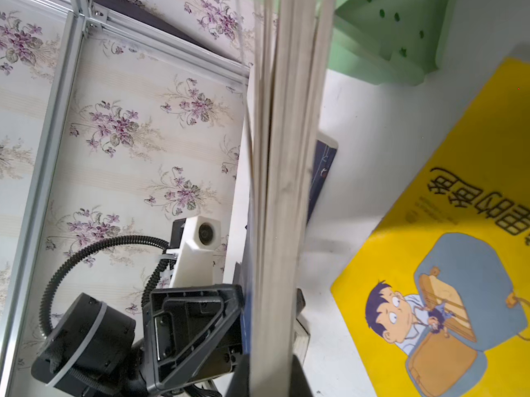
(1) If the shelved navy book located at (x=329, y=151) and the yellow book located at (x=493, y=294) traded places in a tray, with the shelved navy book located at (x=329, y=151) moving to where the yellow book located at (x=493, y=294) is, which way in the image would the shelved navy book located at (x=329, y=151) move, right or left?
1. left 2. right
Solution: 2.
(2) Reading the objects left to right like words in a sentence, does the shelved navy book located at (x=329, y=151) come before or after the yellow book located at (x=493, y=294)?
1. after 2. before
Solution: 2.
(3) With +z pointing forward from the camera, does the shelved navy book located at (x=329, y=151) have the greater z coordinate compared with the yellow book located at (x=493, y=294)?
1. no 2. yes
Solution: 2.
